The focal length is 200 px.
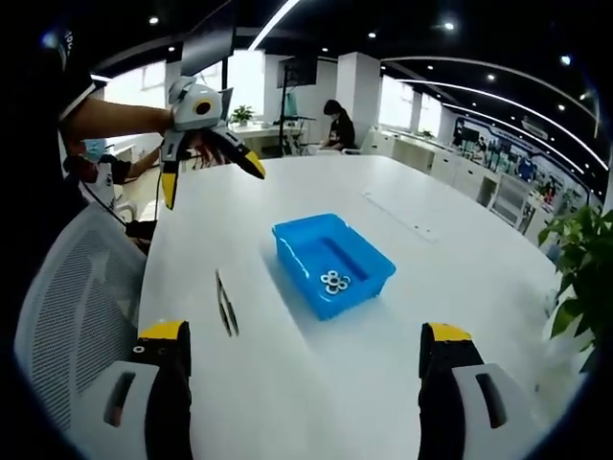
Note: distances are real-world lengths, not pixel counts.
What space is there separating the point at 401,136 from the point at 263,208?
3.374 meters

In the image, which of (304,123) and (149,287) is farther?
(304,123)

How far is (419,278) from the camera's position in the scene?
318mm

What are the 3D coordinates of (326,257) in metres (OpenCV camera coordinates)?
(0.029, 0.041, 0.349)

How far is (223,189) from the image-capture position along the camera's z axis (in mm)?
576

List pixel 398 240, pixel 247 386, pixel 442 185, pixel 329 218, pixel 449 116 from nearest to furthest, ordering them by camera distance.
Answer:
pixel 247 386 < pixel 329 218 < pixel 398 240 < pixel 442 185 < pixel 449 116

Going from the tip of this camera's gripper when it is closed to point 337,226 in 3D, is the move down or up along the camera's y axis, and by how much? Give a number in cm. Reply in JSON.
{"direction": "up", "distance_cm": 7.5}

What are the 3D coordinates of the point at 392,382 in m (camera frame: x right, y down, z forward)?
(0.095, 0.171, 0.172)

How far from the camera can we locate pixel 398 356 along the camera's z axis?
0.202 metres

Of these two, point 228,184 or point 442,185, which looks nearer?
point 228,184

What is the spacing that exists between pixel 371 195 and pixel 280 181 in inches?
11.58

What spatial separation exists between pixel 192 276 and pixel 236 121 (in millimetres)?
3149

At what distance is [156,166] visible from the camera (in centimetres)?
332.2

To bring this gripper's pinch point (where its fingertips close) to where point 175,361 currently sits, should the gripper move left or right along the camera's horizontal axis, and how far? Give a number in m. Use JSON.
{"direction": "left", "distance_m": 0.062}

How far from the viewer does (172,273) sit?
0.283 metres

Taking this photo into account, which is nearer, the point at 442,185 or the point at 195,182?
the point at 195,182

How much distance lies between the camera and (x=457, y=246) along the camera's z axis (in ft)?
1.327

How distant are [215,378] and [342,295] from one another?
0.176 metres

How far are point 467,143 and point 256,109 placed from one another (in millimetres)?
4856

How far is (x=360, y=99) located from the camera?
353.6 centimetres

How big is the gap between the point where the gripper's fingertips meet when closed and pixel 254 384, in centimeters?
12.5

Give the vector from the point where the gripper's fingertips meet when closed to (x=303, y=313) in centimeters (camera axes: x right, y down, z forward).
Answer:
(-1.2, 4.4, 12.8)

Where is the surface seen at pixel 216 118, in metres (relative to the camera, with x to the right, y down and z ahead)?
(-0.139, -0.174, 0.246)

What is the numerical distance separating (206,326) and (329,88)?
192.23 inches

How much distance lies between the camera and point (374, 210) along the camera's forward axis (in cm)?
51.8

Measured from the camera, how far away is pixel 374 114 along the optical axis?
380.4cm

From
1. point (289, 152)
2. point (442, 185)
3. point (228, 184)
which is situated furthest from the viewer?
point (289, 152)
